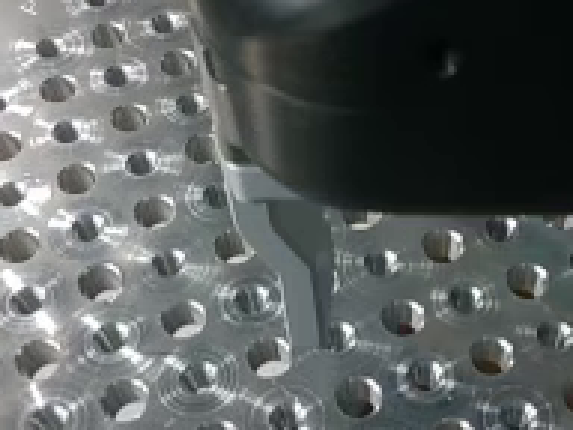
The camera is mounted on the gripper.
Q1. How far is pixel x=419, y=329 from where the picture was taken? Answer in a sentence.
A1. It's about 18.4 cm away.

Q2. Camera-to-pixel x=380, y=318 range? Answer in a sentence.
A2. Its depth is about 18.7 cm.

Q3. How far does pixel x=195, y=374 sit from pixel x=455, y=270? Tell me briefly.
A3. Estimated: 5.8 cm.

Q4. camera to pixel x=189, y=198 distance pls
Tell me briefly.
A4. Roughly 20.8 cm.

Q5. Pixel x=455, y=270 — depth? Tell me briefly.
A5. 19.1 cm.

